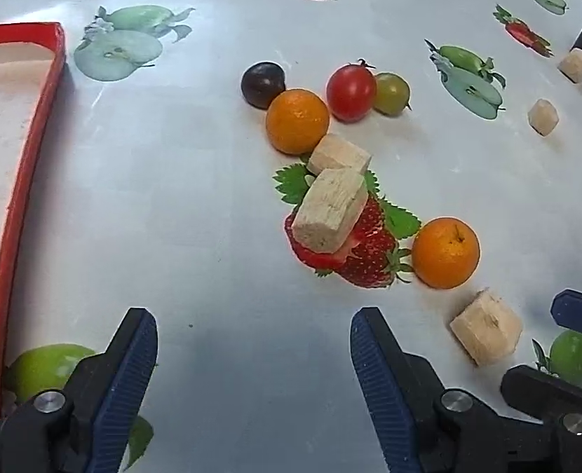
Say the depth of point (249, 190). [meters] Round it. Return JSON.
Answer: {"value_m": 0.22}
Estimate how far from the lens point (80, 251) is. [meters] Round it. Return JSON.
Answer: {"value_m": 0.18}
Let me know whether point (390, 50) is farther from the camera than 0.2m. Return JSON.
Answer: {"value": true}
